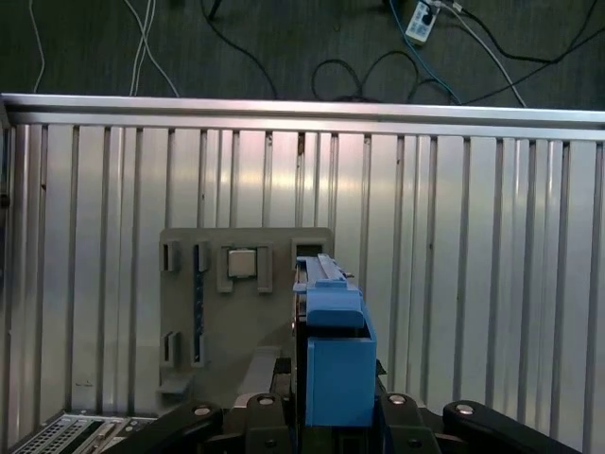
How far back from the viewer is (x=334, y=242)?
455mm

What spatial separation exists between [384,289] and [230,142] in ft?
0.850

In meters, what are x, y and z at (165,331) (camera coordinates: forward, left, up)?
(0.452, 0.162, -0.121)

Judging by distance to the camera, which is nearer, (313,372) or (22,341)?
(313,372)

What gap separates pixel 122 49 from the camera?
131.7 cm

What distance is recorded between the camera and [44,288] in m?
0.462

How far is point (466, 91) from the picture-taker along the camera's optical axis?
4.247 feet

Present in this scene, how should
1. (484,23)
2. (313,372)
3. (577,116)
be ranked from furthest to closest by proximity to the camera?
(484,23) > (577,116) > (313,372)

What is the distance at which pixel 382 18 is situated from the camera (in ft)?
4.232

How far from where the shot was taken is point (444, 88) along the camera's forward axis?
1295 mm

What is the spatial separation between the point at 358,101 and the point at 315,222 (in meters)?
0.968

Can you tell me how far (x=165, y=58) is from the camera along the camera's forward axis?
1.311 m

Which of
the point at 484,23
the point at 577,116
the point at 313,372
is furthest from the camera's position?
the point at 484,23

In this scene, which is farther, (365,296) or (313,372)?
(365,296)

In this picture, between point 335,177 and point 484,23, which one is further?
point 484,23

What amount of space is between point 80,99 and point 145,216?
0.540 ft

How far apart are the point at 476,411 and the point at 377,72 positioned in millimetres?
1350

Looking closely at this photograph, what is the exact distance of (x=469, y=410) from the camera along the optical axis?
109 millimetres

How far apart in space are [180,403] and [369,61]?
1235mm

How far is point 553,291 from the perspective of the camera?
0.451 meters

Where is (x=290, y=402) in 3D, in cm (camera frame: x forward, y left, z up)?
(12.0, 0.3, -5.5)

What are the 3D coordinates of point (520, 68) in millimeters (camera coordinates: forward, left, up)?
(1293, -767, 567)

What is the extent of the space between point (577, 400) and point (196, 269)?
48.3cm
